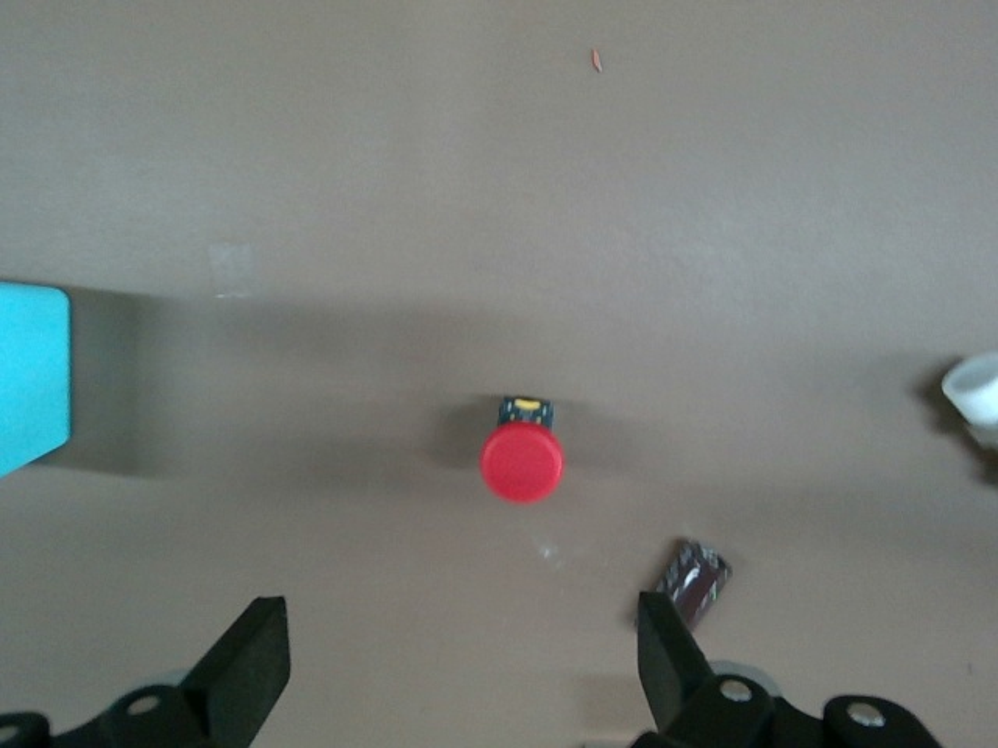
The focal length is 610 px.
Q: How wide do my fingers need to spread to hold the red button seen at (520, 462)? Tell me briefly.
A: Around 3.8 cm across.
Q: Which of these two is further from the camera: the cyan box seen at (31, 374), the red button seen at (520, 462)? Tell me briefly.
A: Farther: the cyan box
